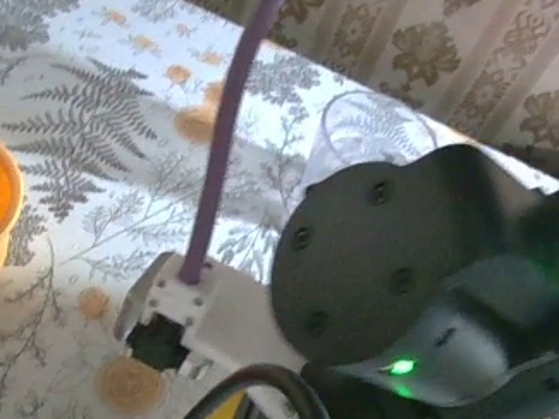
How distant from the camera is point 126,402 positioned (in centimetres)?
38.2

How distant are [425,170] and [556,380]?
0.088 m

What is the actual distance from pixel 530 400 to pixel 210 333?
11.2 cm

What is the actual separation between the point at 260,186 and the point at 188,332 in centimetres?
27.7

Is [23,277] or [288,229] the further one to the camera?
[23,277]

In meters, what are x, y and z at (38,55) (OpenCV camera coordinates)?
(-0.183, -0.117, 0.526)

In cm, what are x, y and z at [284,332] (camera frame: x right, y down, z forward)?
(0.2, 3.4, 18.2)

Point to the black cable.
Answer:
[269,378]

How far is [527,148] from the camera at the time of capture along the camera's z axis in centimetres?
66.4

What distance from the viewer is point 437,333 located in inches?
6.33

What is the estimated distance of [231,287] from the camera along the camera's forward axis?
0.244m

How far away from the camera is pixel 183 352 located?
0.245m

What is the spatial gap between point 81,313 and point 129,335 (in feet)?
0.567

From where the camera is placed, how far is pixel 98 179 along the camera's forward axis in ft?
1.546

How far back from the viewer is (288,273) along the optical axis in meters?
0.189

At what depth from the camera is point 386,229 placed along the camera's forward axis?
172 mm

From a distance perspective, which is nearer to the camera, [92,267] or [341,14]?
[92,267]

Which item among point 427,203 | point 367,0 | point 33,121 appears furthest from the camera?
point 367,0
